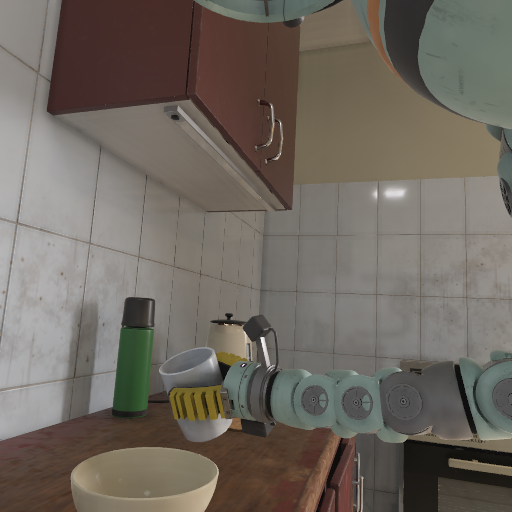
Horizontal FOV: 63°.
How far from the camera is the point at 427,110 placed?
2.16 meters

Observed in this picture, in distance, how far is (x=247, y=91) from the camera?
3.337ft

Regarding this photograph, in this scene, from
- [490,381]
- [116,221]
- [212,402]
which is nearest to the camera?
[490,381]

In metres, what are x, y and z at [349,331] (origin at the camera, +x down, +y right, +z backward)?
(0.377, 0.467, -2.099)

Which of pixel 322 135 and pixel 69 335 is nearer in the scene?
pixel 69 335

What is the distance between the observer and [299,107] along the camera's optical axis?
7.780 feet

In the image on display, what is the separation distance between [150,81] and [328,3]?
0.40 metres

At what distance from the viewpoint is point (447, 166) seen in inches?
82.01

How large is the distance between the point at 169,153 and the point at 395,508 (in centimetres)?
186.5

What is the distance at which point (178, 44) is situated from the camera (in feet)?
2.54

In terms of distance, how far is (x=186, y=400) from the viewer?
1.694 feet

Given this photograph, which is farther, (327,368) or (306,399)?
(327,368)

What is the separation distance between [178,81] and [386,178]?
162.4cm

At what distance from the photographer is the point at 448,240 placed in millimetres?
2028

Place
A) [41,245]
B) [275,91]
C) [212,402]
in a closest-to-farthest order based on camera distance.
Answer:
1. [212,402]
2. [41,245]
3. [275,91]

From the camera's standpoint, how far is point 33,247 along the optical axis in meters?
0.82

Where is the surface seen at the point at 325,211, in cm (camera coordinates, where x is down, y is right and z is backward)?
(-23.7, 37.0, -223.2)

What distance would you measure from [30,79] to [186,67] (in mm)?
313

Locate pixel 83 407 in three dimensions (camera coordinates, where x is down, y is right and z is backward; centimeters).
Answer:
(34.6, -39.4, -95.8)

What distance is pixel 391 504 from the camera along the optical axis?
1.92 metres

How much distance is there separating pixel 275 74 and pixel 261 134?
0.26 meters

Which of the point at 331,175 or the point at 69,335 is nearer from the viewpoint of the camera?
the point at 69,335

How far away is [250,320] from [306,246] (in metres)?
1.75
